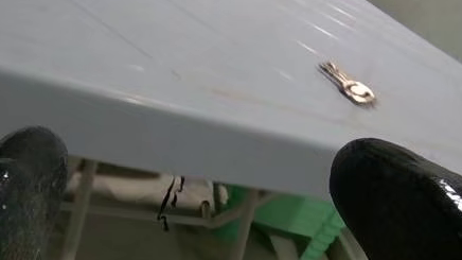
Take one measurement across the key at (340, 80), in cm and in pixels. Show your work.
Real size ≈ 5.8 cm
Endpoints: (318, 66), (373, 102)
Size in pixels = √((373 − 318)² + (102 − 66)²) = 66 px
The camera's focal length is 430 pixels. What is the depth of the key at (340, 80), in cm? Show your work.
Depth = focal length × real size ÷ size in pixels = 430 × 5.8 ÷ 66 = 37.8 cm
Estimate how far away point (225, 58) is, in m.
0.323
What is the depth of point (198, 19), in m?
0.381
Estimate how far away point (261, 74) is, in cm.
32.3
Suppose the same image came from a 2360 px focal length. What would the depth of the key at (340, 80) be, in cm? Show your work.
Depth = focal length × real size ÷ size in pixels = 2360 × 5.8 ÷ 66 = 207.4 cm
